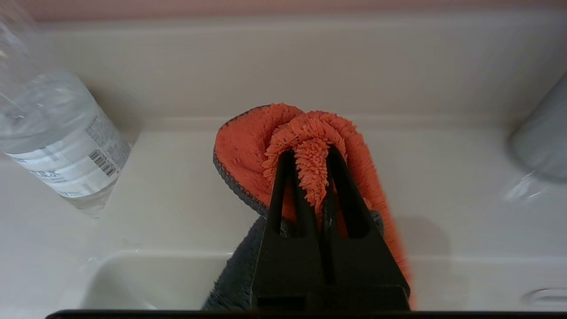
depth gap the point at (315, 13) vs the point at (488, 245):
0.04 m.
the point at (532, 210) or the point at (21, 278) in front:
The point at (532, 210).
the point at (49, 265) ↔ the point at (488, 245) distance:
0.35 m.
range to the point at (17, 244):
0.26 m.
the point at (49, 265) camera distance:
0.25 m.
